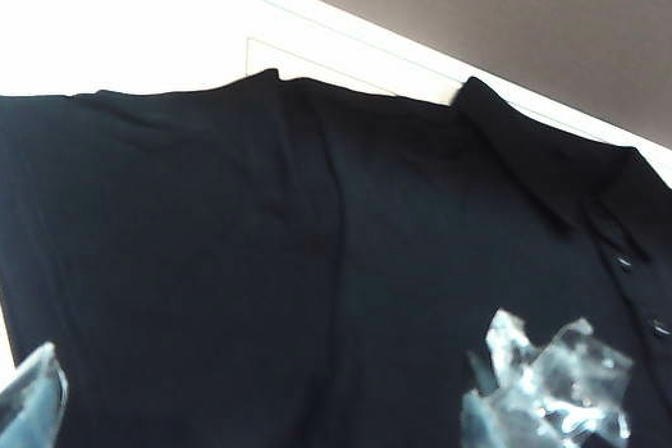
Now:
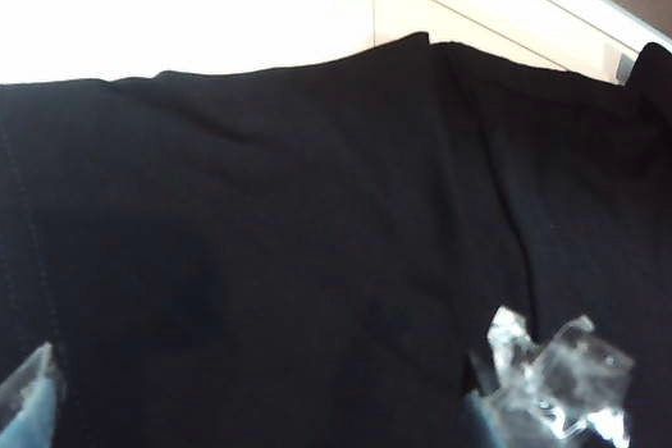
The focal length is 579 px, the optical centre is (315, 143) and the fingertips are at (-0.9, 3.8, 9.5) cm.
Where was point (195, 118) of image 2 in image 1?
[120, 115]
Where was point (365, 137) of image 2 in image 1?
[231, 129]
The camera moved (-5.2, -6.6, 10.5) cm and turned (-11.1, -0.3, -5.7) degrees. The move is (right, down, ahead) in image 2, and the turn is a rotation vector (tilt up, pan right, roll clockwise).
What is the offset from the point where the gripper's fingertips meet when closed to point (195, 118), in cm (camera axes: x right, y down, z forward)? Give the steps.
Same point in image 1: (120, 115)
Lens distortion: small
Without the rotation = (120, 115) rotated by (11.1, 0.3, 5.7) degrees = (127, -20)
Disparity in y = -20 − 118 = -138 px
Pixels from centre = -20 − 143 = -163 px
Depth = (focal length × move down − pixels from centre × move ahead) ÷ disparity = (579 × (-6.6) − (-163) × 10.5) ÷ (-138) = (-3821.4 − (-1711.5)) ÷ (-138) = -2109.9 ÷ (-138) = 15.3 cm
Right of the camera = (x − centre x) × depth ÷ focal length = (195 − 315) × 15.3 ÷ 579 = -3.2 cm
Down from the camera = (y − centre y) × depth ÷ focal length = (118 − 143) × 15.3 ÷ 579 = -0.7 cm
From the fingertips = (right, down, depth) − fingertips = (-3.2, -0.7, 15.3) − (-0.9, 3.8, 9.5) = (-2.3, -4.5, 5.8) cm
Would closing now pinch that exact spot? no
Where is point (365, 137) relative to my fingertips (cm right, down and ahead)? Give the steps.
Same point in image 1: (231, 129)
Lens distortion: small
Without the rotation = (231, 129) rotated by (11.1, 0.3, 5.7) degrees = (240, 7)
Disparity in y = 7 − 137 = -130 px
Pixels from centre = 7 − 143 = -136 px
Depth = (focal length × move down − pixels from centre × move ahead) ÷ disparity = (579 × (-6.6) − (-136) × 10.5) ÷ (-130) = (-3821.4 − (-1428)) ÷ (-130) = -2393.4 ÷ (-130) = 18.4 cm
Right of the camera = (x − centre x) × depth ÷ focal length = (365 − 315) × 18.4 ÷ 579 = 1.6 cm
Down from the camera = (y − centre y) × depth ÷ focal length = (137 − 143) × 18.4 ÷ 579 = -0.2 cm
From the fingertips = (right, down, depth) − fingertips = (1.6, -0.2, 18.4) − (-0.9, 3.8, 9.5) = (2.5, -4.0, 8.9) cm
Would closing now pinch that exact spot? no
